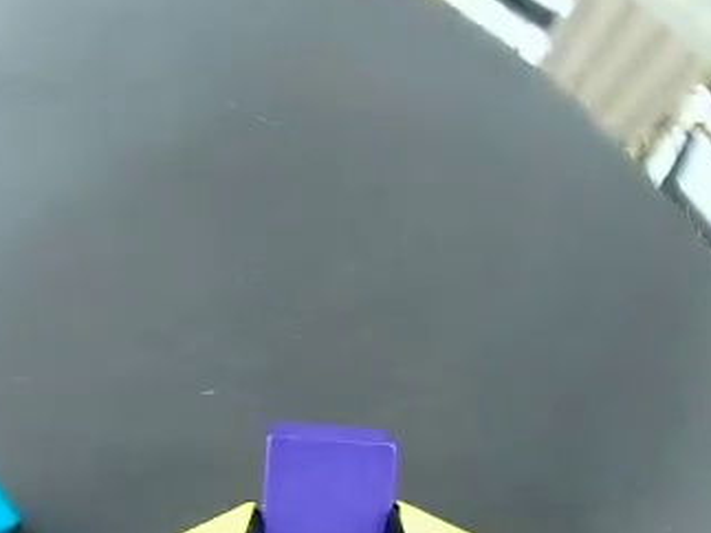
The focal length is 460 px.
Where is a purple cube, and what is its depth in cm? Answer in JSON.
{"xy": [329, 476], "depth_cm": 10.9}
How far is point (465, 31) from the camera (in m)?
0.190
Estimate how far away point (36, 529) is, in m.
0.169
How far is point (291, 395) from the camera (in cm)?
17.3
